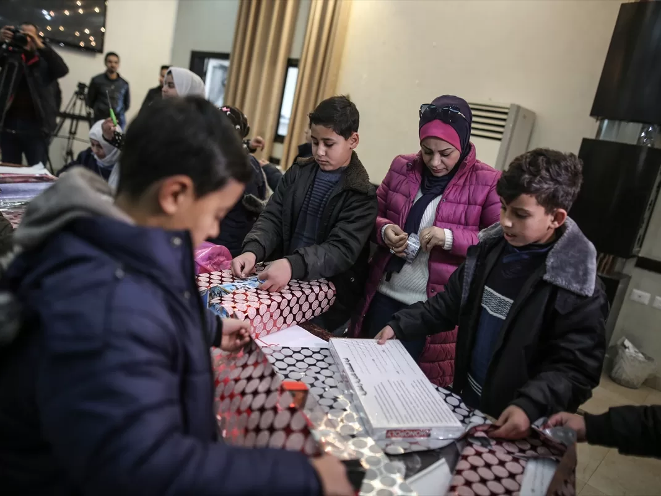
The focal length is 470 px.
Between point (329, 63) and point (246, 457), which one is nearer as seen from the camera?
point (246, 457)

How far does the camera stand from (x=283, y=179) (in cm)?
176

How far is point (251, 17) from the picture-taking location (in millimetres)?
5253

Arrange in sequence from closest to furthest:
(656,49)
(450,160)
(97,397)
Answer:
1. (97,397)
2. (450,160)
3. (656,49)

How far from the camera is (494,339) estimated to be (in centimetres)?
127

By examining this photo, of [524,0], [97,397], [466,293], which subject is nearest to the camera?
[97,397]

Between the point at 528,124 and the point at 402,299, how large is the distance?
2478 mm

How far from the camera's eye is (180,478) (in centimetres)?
52

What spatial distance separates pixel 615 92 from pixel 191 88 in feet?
8.31

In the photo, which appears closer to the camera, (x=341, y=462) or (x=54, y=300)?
(x=54, y=300)

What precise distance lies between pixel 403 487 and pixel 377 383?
10.9 inches

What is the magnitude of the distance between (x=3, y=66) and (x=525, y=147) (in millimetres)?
4172

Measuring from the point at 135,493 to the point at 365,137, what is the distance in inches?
171

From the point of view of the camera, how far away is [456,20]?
13.0ft

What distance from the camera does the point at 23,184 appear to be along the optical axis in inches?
87.1

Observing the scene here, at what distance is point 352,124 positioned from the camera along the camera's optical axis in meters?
1.62

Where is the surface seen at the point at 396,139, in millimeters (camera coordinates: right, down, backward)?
(607, -1002, -4407)

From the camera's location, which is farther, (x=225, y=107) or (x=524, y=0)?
(x=524, y=0)

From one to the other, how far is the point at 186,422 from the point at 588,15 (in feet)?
12.6

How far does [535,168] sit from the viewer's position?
1.16 meters

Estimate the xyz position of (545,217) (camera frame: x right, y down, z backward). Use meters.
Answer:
(0.53, -0.07, -1.17)

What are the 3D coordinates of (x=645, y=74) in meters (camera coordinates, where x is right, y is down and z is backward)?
(1.88, -1.03, -2.86)

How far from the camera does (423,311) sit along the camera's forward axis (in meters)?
1.37
